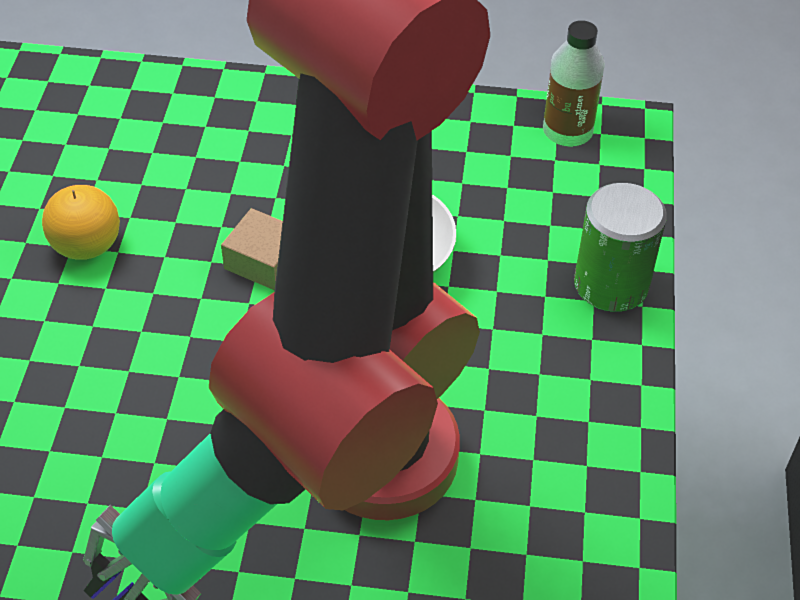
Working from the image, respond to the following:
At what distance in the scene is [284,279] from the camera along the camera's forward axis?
32.13 inches

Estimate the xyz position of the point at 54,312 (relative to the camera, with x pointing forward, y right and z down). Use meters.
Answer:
(1.292, -0.333, 0.012)

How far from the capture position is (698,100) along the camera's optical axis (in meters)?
2.558

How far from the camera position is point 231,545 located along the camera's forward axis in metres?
0.924

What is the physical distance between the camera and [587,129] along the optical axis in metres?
1.434

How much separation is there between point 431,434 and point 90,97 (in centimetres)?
59.6

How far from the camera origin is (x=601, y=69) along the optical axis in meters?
1.380

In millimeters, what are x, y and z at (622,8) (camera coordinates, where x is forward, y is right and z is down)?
(2730, 453, -594)

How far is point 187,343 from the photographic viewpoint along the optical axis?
1.270 m

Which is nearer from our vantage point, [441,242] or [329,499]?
[329,499]

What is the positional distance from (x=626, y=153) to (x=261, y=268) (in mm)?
424

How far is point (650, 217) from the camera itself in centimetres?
123.1

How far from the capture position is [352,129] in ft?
2.556

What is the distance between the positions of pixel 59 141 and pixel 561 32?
57.63 inches

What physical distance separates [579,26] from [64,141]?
559 millimetres

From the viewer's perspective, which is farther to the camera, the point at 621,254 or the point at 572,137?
the point at 572,137

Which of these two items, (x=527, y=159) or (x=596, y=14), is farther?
(x=596, y=14)
